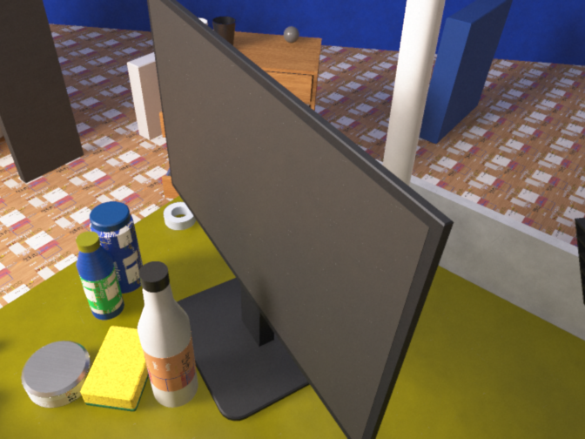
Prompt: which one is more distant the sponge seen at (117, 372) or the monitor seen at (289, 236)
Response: sponge

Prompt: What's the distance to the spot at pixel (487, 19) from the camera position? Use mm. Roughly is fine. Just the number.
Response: 2138

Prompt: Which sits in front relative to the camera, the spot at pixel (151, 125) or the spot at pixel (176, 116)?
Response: spot at pixel (176, 116)

